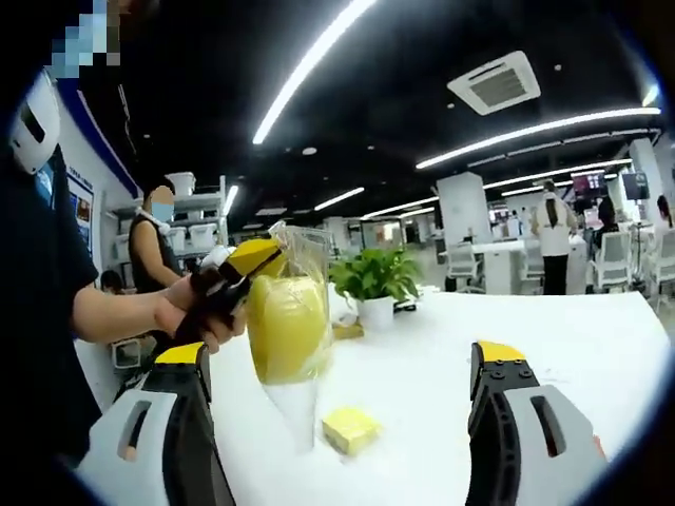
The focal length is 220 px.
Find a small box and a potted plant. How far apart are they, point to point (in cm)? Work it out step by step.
Small box: pixel (350, 429), depth ≈ 27.7 cm
Potted plant: pixel (378, 276), depth ≈ 78.0 cm
Difference in the image plane ≈ 23.1 cm
Depth difference = 78.0 − 27.7 = 50.3 cm
Straight-line distance = √(difference in the image plane² + depth difference²) = √(23.1² + 50.3²) = 55.4 cm
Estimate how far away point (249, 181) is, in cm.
403.2
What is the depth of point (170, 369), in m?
0.066
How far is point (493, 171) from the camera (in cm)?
470.1
